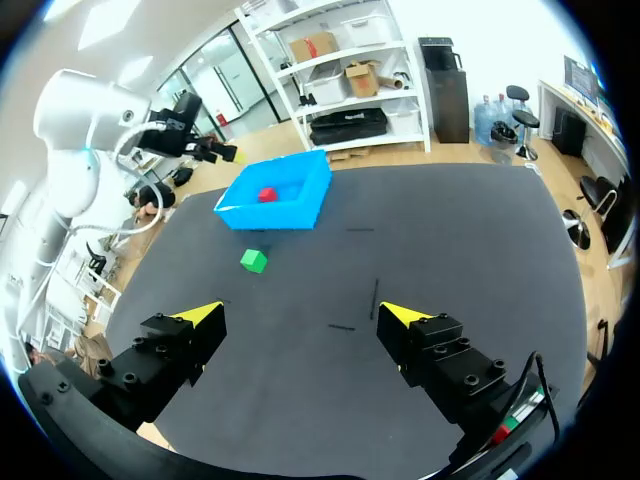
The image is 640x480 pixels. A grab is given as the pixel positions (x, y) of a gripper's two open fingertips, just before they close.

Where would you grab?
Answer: [[248, 278], [263, 249]]

